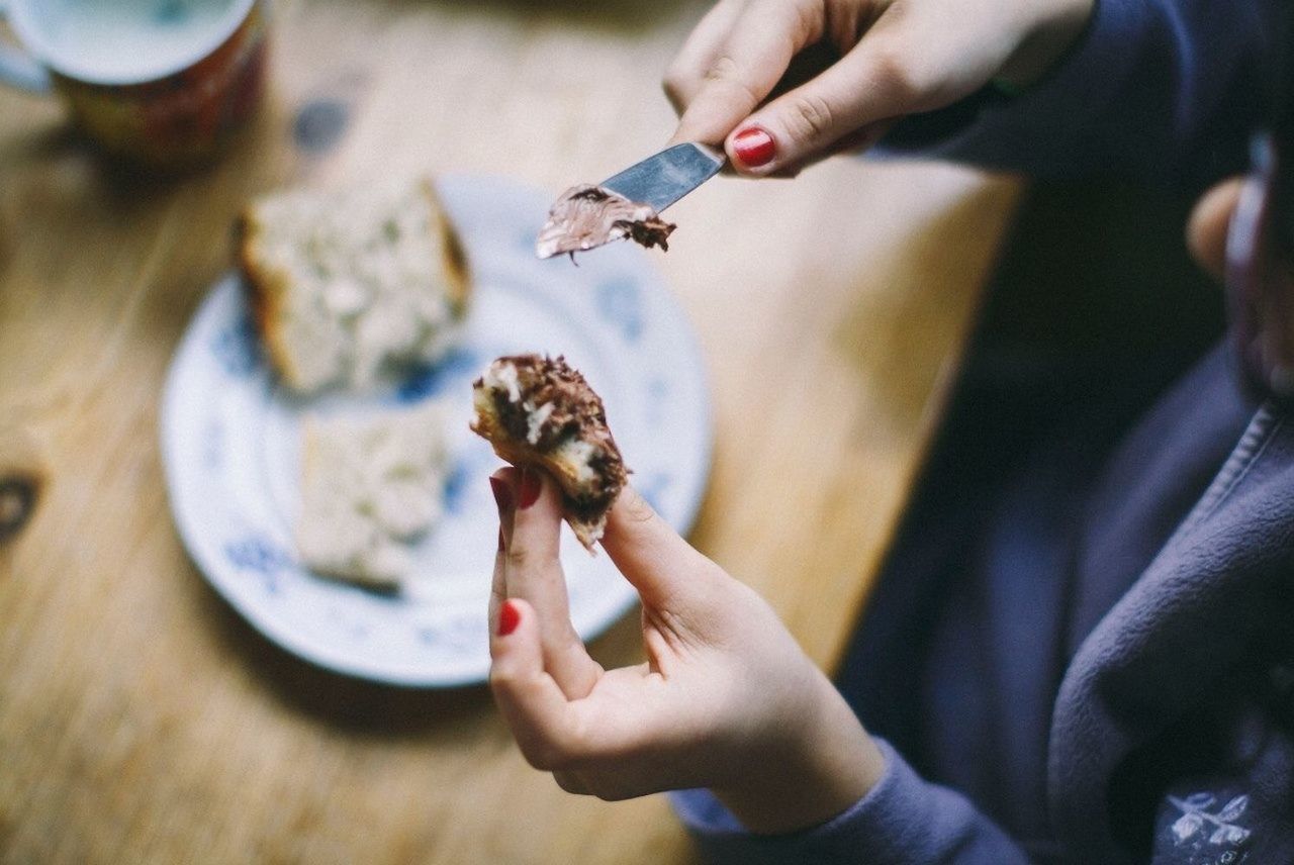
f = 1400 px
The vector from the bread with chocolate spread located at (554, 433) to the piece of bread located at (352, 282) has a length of 0.176 metres.
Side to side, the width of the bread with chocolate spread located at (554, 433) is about 0.029 metres.
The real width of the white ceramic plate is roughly 0.193 metres.
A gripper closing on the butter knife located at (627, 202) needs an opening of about 0.021 metres.
